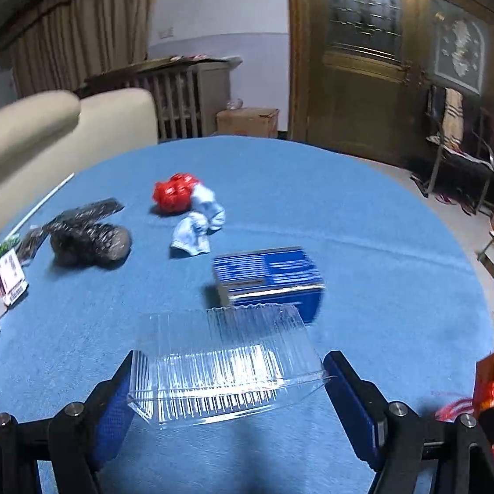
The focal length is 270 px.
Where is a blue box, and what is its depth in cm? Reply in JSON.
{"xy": [269, 276], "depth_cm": 22.9}
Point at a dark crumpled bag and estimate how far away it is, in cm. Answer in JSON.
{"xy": [89, 241], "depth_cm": 27.8}
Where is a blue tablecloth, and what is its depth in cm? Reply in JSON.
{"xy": [365, 254], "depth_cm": 30.0}
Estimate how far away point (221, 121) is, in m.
1.873
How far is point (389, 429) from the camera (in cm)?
6.3
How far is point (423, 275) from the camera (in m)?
0.272
